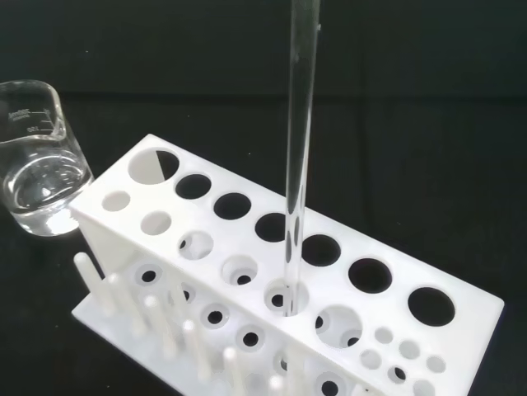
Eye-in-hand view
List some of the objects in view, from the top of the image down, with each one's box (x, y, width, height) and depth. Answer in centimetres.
1. glass beaker: [0, 80, 93, 156]; 34.4 cm
2. white test tube rack: [71, 135, 432, 261]; 27.5 cm

